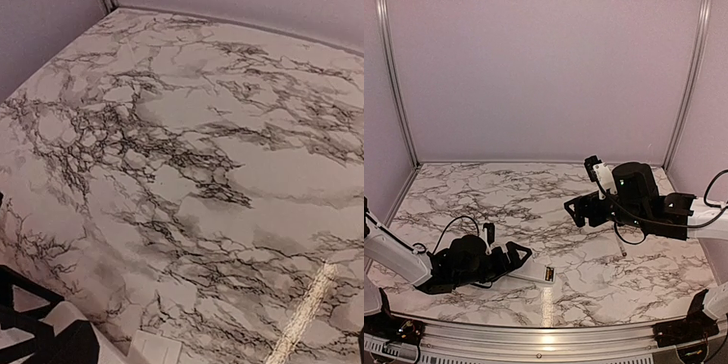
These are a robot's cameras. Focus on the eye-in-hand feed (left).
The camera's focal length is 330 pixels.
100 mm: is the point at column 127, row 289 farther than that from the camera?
yes
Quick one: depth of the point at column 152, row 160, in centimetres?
41.9 cm
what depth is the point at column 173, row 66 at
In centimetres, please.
52.5 cm
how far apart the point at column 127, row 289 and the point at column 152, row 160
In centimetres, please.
16.5 cm
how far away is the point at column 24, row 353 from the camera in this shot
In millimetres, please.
204 mm
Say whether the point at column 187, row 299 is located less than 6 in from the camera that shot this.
no
